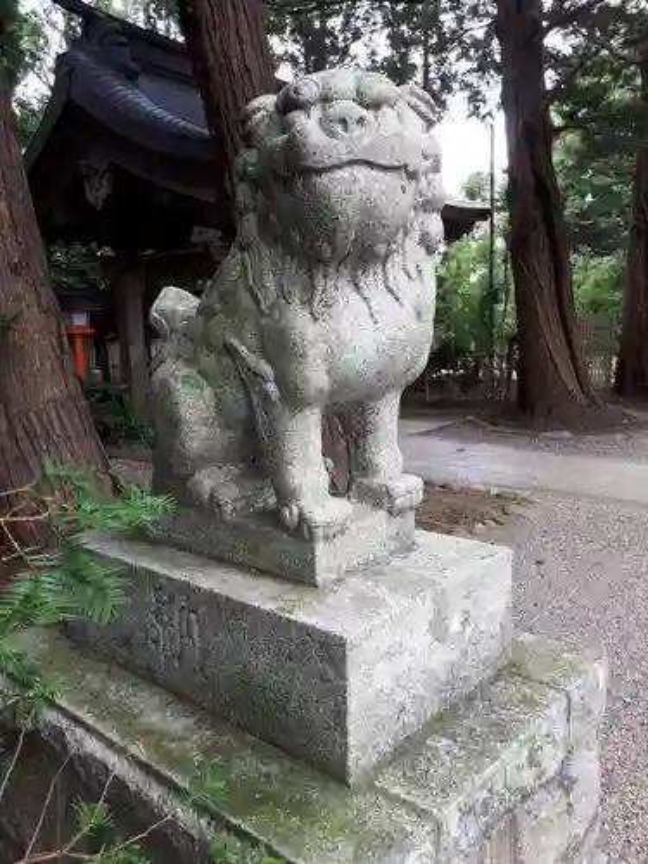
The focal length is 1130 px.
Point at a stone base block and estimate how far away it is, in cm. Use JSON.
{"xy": [317, 643], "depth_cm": 190.8}
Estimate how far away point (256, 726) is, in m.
2.045
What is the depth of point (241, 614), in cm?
202.0
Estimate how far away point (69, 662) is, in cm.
235.9
